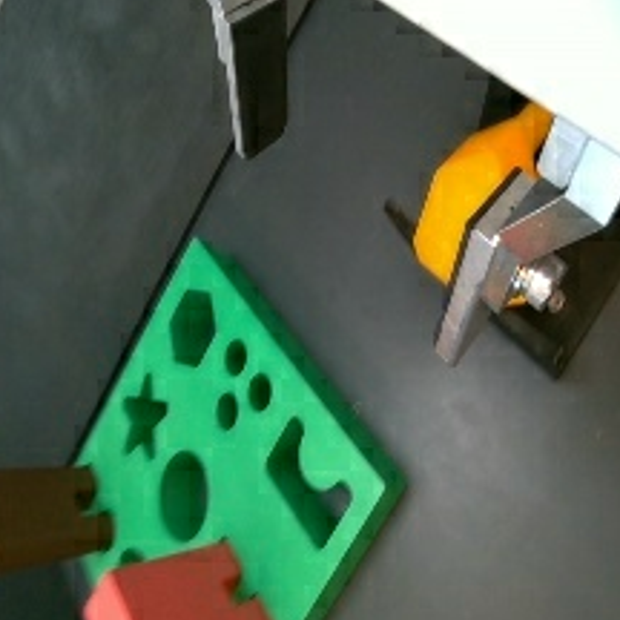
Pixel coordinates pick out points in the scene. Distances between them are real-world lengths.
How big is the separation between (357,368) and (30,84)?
1.141ft

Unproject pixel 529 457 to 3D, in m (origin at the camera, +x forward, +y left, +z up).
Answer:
(0.287, -0.143, -0.072)

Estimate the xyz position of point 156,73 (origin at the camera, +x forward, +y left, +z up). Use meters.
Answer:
(0.422, 0.143, 0.166)

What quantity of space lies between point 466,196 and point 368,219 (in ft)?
0.479

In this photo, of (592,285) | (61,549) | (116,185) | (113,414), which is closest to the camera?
(592,285)

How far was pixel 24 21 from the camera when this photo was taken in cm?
39.4

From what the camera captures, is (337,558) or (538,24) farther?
(337,558)

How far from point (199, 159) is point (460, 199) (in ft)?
0.965

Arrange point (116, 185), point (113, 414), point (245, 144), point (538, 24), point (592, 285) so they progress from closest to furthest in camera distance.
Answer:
point (538, 24)
point (245, 144)
point (592, 285)
point (113, 414)
point (116, 185)

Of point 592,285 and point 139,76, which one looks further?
point 139,76

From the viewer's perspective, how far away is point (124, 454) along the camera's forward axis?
1.291ft

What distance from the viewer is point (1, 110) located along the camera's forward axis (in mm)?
406

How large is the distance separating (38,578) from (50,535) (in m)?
0.161

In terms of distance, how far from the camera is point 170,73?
0.424 m

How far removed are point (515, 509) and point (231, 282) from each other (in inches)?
9.51

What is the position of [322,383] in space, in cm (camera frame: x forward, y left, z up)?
(35.0, -1.0, -4.3)

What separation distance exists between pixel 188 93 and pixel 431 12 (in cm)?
39.8

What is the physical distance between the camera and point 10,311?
17.64 inches

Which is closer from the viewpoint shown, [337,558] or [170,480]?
[337,558]

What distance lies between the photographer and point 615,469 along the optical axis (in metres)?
0.264

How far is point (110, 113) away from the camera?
42.3cm

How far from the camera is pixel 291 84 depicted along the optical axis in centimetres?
43.4

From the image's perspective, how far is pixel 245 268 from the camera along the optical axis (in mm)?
425
